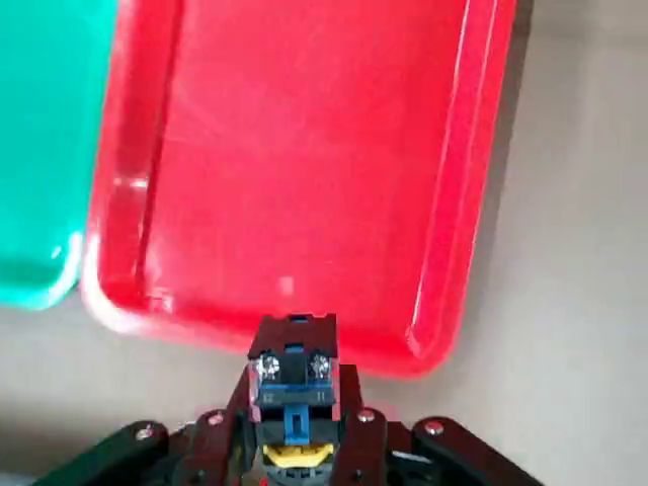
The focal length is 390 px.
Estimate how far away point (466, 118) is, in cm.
26.7
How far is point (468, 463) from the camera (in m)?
0.09
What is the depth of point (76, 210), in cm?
28.6
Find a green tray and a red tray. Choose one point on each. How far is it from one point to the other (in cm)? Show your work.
Green tray: pixel (55, 41), depth ≈ 29.7 cm
Red tray: pixel (296, 146), depth ≈ 29.1 cm
Difference in the image plane ≈ 20.2 cm
Depth difference = 29.7 - 29.1 = 0.6 cm
Straight-line distance = sqrt(difference in the image plane^2 + depth difference^2) = sqrt(20.2^2 + 0.6^2) = 20.2 cm
